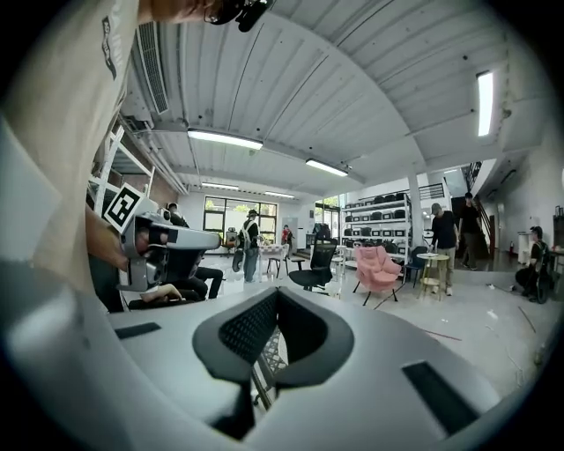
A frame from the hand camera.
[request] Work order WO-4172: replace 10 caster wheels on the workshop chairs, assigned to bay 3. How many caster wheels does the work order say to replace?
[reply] The work order says to replace 10 caster wheels.
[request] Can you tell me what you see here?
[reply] Beyond the gripper's dark jaws is a large white room with several people, a few chairs, small round tables and shelving, while someone close by on the left has an arm near a grey device with a black-and-white square marker.
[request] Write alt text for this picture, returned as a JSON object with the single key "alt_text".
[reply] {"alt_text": "Wide fisheye view past a gripper's dark jaws into a bright workshop with people, chairs and shelves."}
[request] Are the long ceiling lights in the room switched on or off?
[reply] Switched on
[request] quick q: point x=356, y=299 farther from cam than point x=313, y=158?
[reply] No.
